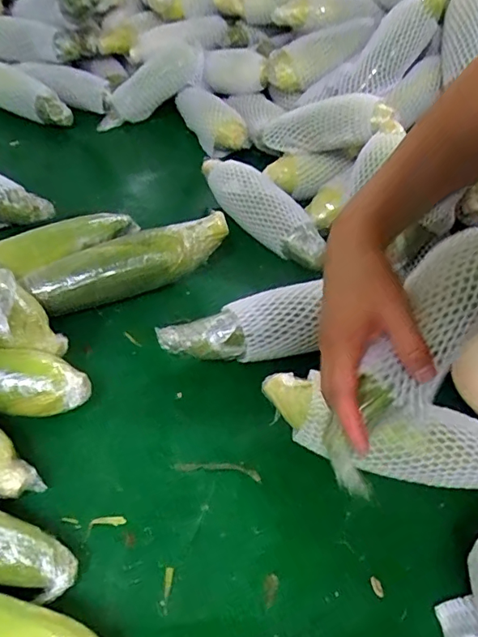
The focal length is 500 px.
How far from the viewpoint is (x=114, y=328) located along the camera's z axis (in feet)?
1.914

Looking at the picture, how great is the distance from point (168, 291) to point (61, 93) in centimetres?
55.9

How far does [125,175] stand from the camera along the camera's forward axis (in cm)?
108.3

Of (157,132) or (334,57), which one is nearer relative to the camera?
(334,57)

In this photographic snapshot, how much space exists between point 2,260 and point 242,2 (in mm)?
704

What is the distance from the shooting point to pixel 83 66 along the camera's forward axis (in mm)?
970

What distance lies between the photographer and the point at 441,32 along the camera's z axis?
30.96 inches

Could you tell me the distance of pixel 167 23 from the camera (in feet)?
3.156

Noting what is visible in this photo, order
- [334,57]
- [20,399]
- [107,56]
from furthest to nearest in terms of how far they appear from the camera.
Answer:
[107,56]
[334,57]
[20,399]

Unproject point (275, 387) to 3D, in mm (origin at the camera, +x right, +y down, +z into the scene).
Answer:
(34, 66, 475)

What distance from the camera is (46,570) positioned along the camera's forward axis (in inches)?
14.45

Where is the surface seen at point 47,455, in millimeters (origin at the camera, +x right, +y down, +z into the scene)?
(-176, 125, 457)

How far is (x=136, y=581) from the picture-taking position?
1.294ft

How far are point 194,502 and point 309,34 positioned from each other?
79.5 cm

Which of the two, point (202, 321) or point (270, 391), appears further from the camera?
point (202, 321)

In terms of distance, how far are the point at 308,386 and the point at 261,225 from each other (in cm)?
28.5

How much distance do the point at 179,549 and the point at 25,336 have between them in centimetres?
24.8

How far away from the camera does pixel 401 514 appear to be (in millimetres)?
453

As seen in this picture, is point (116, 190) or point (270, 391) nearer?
point (270, 391)

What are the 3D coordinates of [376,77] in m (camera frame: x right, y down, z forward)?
(0.210, -0.368, 0.763)

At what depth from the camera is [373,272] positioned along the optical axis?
1.133 ft

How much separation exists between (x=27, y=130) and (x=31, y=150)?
0.139ft

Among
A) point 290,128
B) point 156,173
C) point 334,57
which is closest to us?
point 290,128
